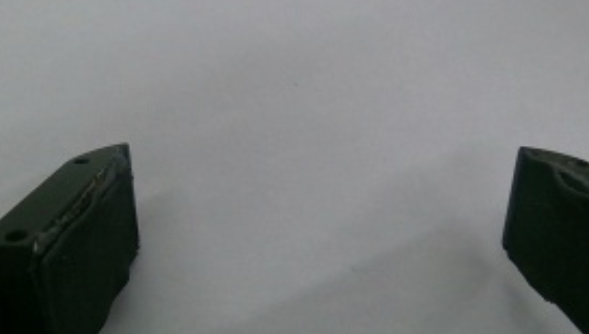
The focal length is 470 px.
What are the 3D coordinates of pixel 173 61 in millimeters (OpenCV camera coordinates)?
(-35, -30, 133)

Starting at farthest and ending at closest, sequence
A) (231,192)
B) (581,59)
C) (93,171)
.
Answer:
(581,59), (231,192), (93,171)

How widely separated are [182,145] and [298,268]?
1.73 inches

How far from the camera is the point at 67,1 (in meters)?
0.140

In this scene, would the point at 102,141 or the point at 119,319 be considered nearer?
the point at 119,319

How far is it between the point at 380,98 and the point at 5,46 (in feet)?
0.357

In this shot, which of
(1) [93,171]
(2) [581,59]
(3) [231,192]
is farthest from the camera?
(2) [581,59]

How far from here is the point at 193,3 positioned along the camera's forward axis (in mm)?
143

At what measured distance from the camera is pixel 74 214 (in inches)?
2.78

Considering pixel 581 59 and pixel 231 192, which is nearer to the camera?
pixel 231 192

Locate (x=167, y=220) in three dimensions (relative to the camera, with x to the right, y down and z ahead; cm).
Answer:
(-2.8, 1.2, 10.3)

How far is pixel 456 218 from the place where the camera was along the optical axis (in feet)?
0.393

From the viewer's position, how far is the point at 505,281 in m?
0.103

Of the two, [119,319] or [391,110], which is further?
[391,110]

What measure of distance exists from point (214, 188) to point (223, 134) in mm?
16

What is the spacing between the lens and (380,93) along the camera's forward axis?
13.4 cm

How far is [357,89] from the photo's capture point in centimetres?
13.4

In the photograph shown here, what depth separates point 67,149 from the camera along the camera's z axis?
0.119 metres

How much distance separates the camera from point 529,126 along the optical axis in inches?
5.27

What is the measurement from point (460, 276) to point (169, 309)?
0.068 meters

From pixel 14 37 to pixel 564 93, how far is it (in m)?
0.162

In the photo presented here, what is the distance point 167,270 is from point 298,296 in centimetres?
3.1

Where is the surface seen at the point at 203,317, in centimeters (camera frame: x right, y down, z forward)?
(-2.0, 3.4, 10.4)
